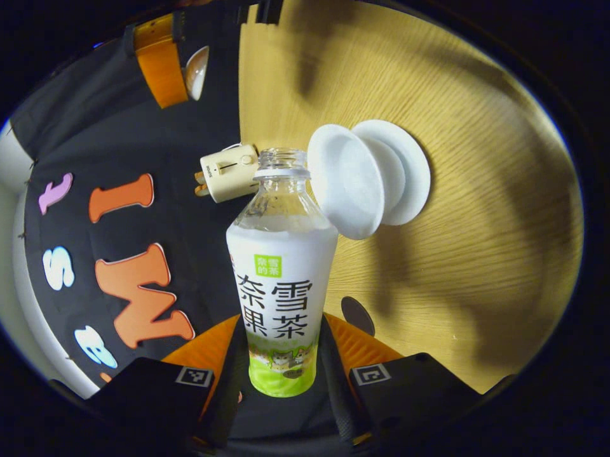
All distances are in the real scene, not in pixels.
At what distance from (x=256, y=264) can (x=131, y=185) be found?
2.308ft

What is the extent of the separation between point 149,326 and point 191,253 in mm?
346

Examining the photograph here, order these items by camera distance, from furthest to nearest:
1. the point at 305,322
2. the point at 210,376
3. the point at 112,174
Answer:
the point at 112,174, the point at 305,322, the point at 210,376

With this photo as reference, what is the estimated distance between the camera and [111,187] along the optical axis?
459 mm

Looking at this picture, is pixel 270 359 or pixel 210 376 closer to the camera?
pixel 210 376

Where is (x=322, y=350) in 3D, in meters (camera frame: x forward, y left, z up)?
(0.098, -0.013, -0.080)

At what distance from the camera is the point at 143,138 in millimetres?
512

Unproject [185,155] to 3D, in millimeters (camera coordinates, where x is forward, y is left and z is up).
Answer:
(584, 412, 298)

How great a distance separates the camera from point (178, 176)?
0.563 metres

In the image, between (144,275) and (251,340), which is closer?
(251,340)

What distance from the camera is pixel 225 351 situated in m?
0.083

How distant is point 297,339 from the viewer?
101 millimetres

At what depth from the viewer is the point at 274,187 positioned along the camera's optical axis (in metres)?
0.097

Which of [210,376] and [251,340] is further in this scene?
[251,340]

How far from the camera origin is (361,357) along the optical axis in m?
0.083

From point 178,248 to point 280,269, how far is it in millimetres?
585

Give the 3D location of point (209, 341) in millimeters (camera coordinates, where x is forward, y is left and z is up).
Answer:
(91, 53, -75)

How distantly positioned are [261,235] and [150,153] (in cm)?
76.4

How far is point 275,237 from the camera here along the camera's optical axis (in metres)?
0.082

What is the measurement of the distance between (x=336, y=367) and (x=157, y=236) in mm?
642

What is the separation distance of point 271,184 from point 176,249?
0.582 meters

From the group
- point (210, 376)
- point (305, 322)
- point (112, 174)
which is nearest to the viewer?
point (210, 376)

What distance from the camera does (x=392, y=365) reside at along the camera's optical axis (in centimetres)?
6.7
